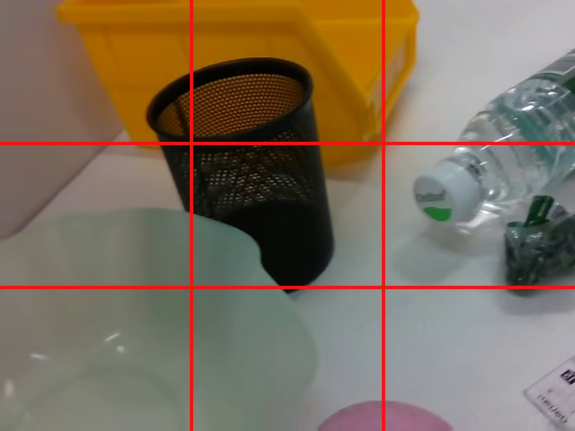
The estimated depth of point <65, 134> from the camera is 42.6 cm.
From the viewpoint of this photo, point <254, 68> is 29.3 cm away.
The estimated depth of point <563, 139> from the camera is 30.1 cm.
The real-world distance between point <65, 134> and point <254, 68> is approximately 20.3 cm.
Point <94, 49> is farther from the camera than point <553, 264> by 12.7 cm.
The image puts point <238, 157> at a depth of 24.4 cm.
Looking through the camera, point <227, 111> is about 30.6 cm away.
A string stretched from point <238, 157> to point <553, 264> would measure 15.9 cm.
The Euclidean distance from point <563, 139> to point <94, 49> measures 30.9 cm.
